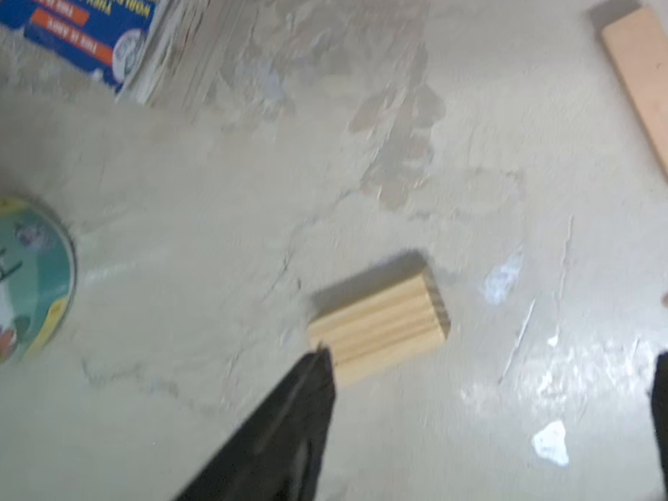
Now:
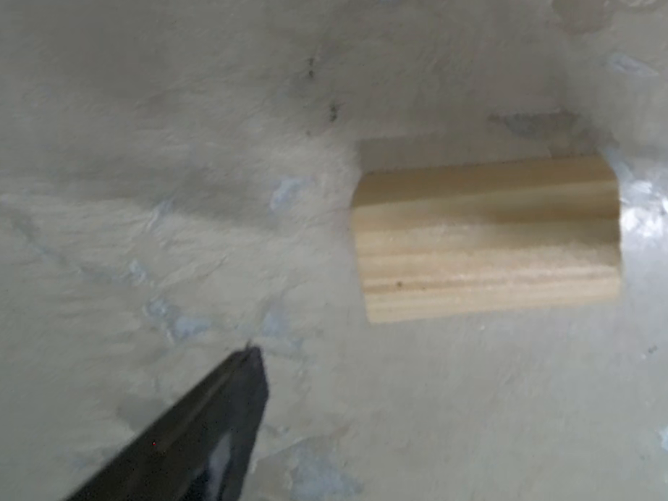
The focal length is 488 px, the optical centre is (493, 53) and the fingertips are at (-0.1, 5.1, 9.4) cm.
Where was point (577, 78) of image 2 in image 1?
[402, 230]
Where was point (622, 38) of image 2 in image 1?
[415, 204]
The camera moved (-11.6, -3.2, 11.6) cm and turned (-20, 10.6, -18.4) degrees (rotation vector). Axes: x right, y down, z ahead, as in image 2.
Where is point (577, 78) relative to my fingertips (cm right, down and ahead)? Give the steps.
Match in image 1: (402, 230)
Lens distortion: small
With the camera's turn undone = (402, 230) rotated by (20, -10.6, 18.4) degrees = (287, 8)
Shift in x = 287 - 577 = -290 px
Pixels from centre = 287 - 493 = -206 px
Depth = (focal length * move right - pixels from centre * move ahead) / shift = (488 * (-11.6) - (-206) * 11.6) / (-290) = (-5660.8 - (-2389.6)) / (-290) = -3271.2 / (-290) = 11.3 cm
Right of the camera = (x - centre x) * depth / focal length = (577 - 493) * 11.3 / 488 = 1.9 cm
Down from the camera = (y - centre y) * depth / focal length = (78 - 53) * 11.3 / 488 = 0.6 cm
From the fingertips = (right, down, depth) - fingertips = (1.9, 0.6, 11.3) - (-0.1, 5.1, 9.4) = (2.0, -4.5, 1.9) cm
Between the fingers? no
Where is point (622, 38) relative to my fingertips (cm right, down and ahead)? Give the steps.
Match in image 1: (415, 204)
Lens distortion: small
With the camera's turn undone = (415, 204) rotated by (20, -10.6, 18.4) degrees = (306, -13)
Shift in x = 306 - 622 = -316 px
Pixels from centre = 306 - 493 = -187 px
Depth = (focal length * move right - pixels from centre * move ahead) / shift = (488 * (-11.6) - (-187) * 11.6) / (-316) = (-5660.8 - (-2169.2)) / (-316) = -3491.6 / (-316) = 11.0 cm
Right of the camera = (x - centre x) * depth / focal length = (622 - 493) * 11.0 / 488 = 2.9 cm
Down from the camera = (y - centre y) * depth / focal length = (38 - 53) * 11.0 / 488 = -0.3 cm
From the fingertips = (right, down, depth) - fingertips = (2.9, -0.3, 11.0) - (-0.1, 5.1, 9.4) = (3.0, -5.4, 1.6) cm
Between the fingers? no
